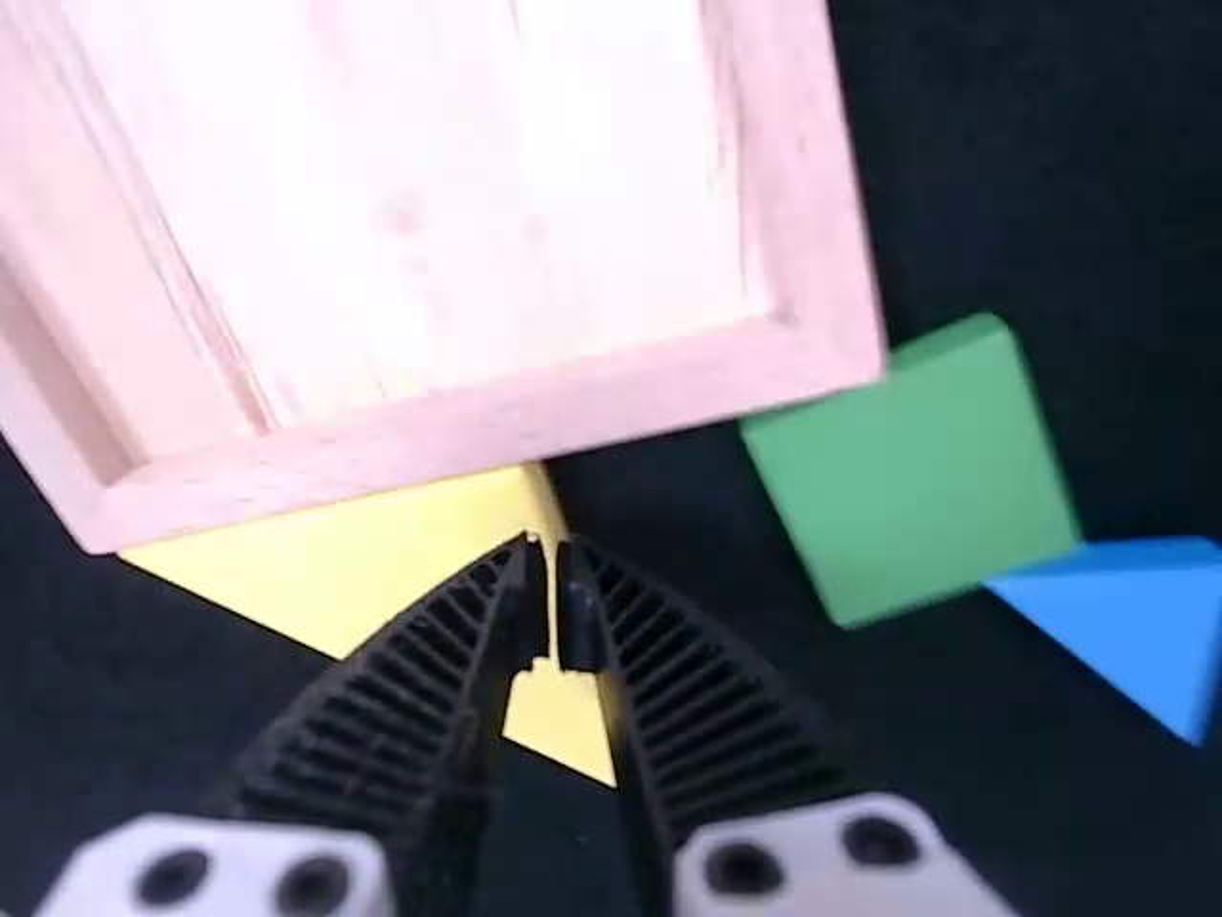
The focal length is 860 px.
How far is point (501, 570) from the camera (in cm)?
12.3
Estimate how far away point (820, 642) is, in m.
0.16
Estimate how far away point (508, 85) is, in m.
0.11
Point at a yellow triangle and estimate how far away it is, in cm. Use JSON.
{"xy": [316, 568], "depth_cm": 15.2}
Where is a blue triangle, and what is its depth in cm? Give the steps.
Position in the image: (1127, 618)
Opposite edges: (1090, 667), (1191, 537)
Span in pixels = sqrt((1191 - 1090)**2 + (667 - 537)**2) = 165 px
True span ~ 2.6 cm
Distance = focal length * true span / span in pixels = 860 * 2.6 / 165 = 13.6 cm
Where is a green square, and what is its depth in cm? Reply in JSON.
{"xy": [911, 470], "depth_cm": 13.2}
